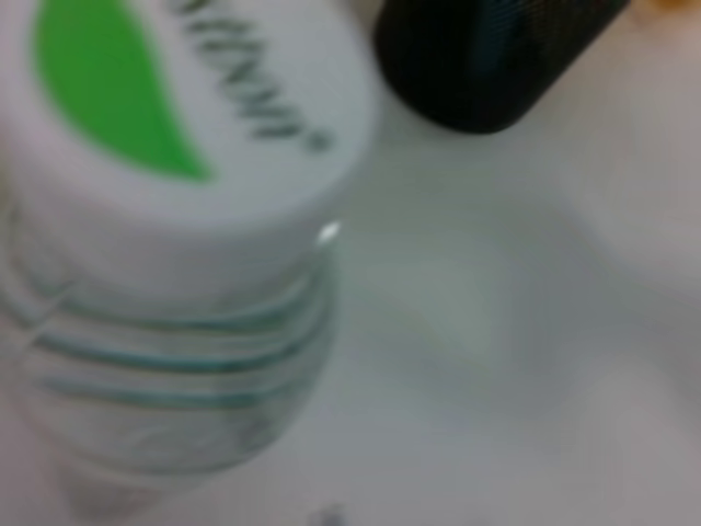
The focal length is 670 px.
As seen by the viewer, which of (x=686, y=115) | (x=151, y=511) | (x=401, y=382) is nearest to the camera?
(x=151, y=511)

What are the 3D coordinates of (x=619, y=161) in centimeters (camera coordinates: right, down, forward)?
(12.5, -4.7, 30.5)

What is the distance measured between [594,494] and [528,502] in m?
0.027

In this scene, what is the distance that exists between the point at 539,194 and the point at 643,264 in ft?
0.177

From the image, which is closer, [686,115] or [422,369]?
[422,369]

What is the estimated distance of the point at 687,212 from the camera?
1.004 feet

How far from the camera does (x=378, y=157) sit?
268mm

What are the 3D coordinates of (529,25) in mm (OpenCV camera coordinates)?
(63, -81, 228)

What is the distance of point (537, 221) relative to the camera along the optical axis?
28.0 cm

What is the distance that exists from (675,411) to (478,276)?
95 millimetres

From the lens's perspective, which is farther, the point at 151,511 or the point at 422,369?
the point at 422,369

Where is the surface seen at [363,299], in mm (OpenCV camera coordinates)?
(7, 13, 246)

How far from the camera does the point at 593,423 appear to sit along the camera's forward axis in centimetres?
25.5

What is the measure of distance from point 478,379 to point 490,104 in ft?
0.352

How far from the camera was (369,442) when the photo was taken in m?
0.229

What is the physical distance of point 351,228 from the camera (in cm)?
25.4

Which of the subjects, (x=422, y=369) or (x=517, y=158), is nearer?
(x=422, y=369)

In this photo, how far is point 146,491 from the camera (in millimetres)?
204

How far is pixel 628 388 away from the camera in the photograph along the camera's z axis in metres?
0.265

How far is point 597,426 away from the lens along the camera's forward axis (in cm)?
25.5

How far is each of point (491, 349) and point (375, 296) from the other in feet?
0.161

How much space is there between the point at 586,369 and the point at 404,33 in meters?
0.147

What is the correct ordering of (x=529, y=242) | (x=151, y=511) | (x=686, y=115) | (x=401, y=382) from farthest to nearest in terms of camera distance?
(x=686, y=115), (x=529, y=242), (x=401, y=382), (x=151, y=511)
